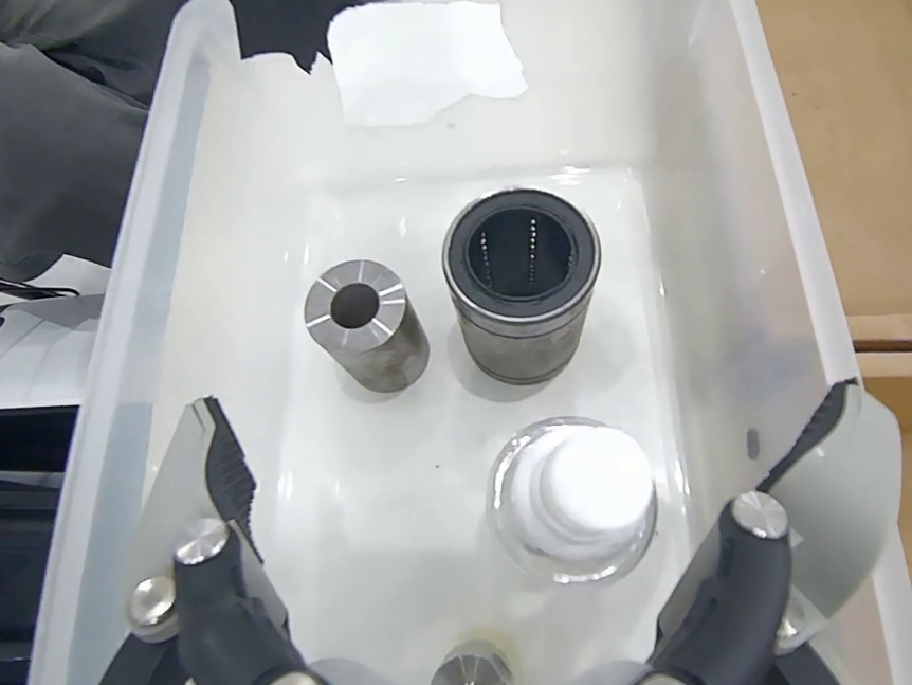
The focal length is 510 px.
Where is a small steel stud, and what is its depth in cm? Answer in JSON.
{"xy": [470, 676], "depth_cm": 15.2}
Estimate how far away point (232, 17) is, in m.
0.178
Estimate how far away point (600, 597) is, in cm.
19.7
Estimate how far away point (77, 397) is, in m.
0.473
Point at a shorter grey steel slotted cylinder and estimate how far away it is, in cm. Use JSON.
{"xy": [366, 336], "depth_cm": 18.1}
